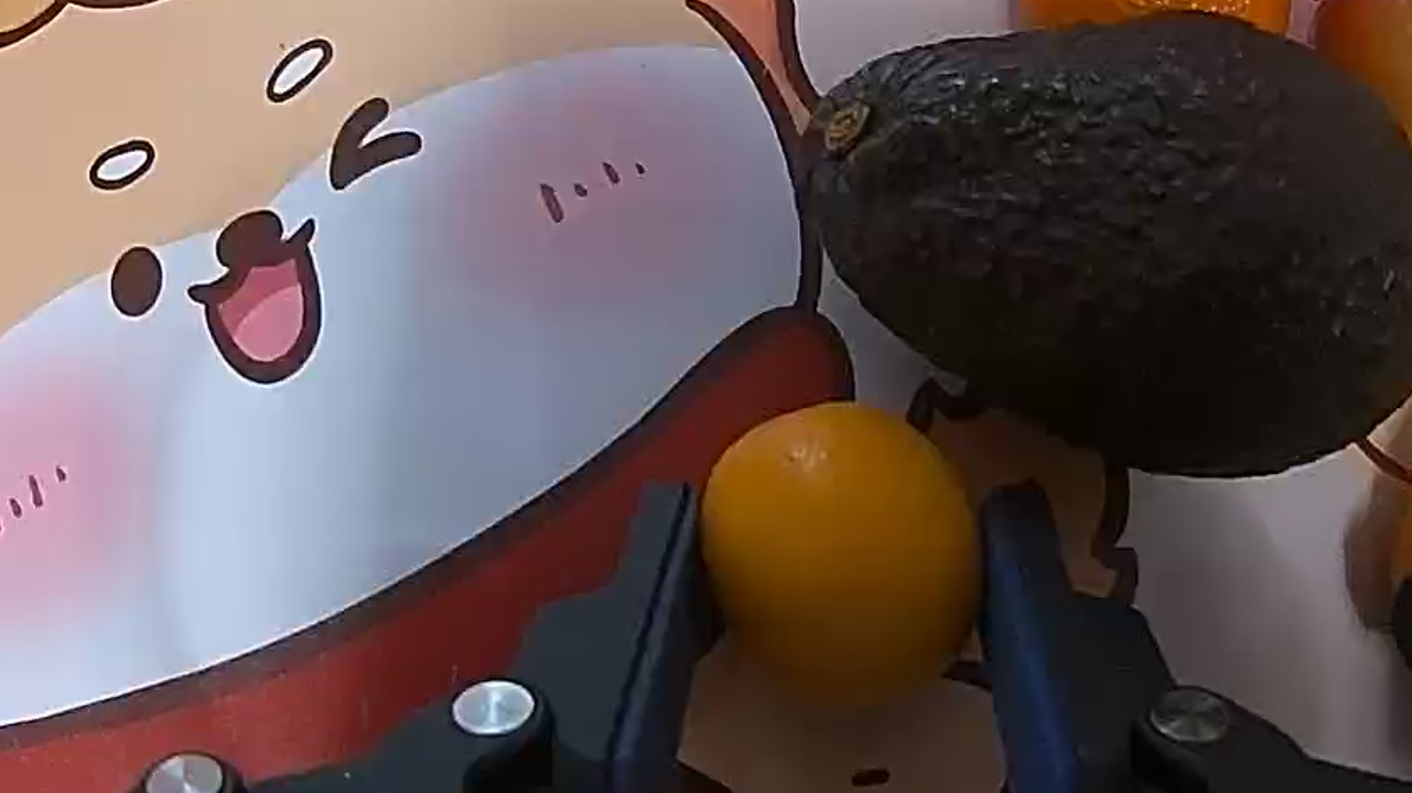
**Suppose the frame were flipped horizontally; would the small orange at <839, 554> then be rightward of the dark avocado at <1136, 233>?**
Yes.

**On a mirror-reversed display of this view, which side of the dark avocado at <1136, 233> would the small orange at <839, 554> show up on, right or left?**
Right.

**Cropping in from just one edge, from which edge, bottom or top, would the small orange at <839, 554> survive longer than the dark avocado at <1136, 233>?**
Top.

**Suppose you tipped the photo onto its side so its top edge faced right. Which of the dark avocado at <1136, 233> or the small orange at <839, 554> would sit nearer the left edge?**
The small orange.

